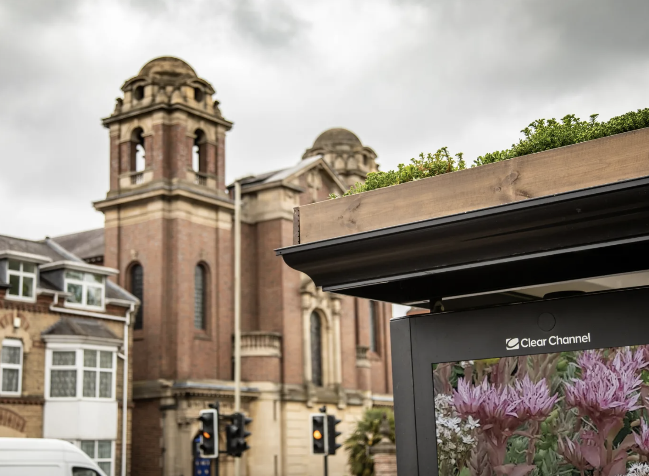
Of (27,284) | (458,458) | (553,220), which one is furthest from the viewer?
(27,284)

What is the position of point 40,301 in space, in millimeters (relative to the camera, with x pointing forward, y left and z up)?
(30297, 10222, -2289)

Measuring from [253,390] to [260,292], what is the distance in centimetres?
528

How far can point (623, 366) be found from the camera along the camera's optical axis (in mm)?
3025

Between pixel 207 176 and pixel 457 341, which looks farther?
pixel 207 176

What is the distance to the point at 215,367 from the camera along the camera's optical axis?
122ft

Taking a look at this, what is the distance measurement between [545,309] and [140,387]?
110ft

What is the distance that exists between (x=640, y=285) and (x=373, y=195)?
1140mm

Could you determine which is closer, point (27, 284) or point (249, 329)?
point (27, 284)

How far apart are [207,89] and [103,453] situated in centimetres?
1709

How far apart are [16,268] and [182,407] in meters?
8.78

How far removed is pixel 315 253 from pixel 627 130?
4.27 ft

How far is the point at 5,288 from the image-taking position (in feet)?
95.1

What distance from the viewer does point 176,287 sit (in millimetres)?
35656

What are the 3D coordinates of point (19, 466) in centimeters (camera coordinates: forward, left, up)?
(1448, 525, -394)

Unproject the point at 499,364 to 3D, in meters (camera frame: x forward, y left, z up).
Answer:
(3.32, -0.69, -0.50)

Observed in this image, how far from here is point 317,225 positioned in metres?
3.59

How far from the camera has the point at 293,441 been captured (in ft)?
123

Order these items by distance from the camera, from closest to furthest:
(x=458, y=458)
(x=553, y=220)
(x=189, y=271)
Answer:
(x=553, y=220), (x=458, y=458), (x=189, y=271)

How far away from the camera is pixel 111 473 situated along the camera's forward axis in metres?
31.3

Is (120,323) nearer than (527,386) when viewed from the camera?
No

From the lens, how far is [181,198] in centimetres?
3650

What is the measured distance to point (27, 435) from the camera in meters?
29.3
